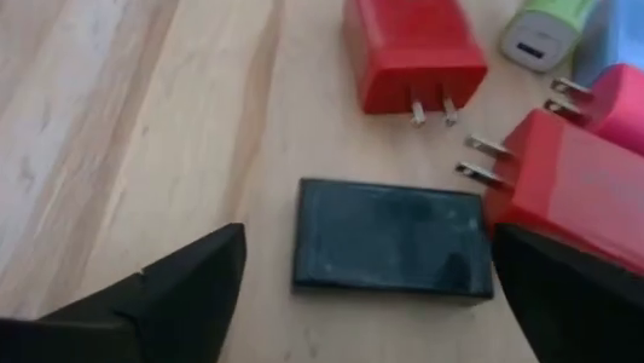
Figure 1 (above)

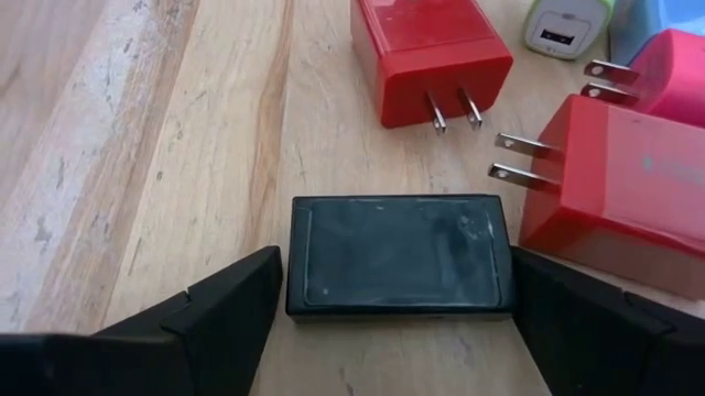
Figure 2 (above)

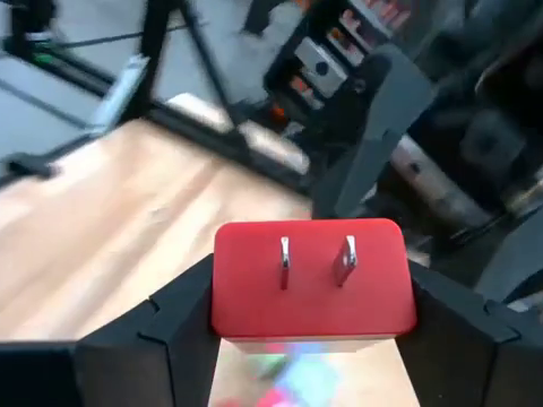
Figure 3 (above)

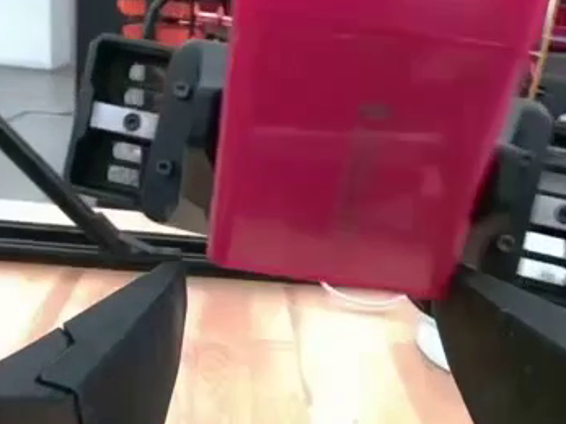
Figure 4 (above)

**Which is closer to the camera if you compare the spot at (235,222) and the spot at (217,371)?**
The spot at (235,222).

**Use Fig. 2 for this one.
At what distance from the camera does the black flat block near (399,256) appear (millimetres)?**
Approximately 96 mm.

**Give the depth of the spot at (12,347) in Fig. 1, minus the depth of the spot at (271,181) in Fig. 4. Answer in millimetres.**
-50 mm.

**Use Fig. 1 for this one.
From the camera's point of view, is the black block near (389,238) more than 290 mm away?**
No.

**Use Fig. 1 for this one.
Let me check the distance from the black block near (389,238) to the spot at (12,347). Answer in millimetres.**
Approximately 93 mm.

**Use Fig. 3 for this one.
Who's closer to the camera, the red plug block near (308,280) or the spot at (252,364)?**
The red plug block near (308,280).

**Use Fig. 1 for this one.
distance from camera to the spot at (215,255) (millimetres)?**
Approximately 85 mm.

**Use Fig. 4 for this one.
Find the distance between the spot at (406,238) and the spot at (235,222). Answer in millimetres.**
Approximately 30 mm.

